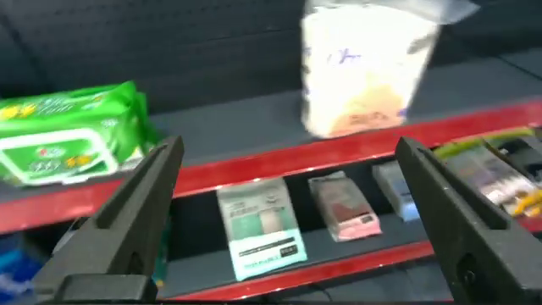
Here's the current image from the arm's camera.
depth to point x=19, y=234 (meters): 0.597
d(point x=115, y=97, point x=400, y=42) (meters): 0.328
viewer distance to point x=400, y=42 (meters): 0.319
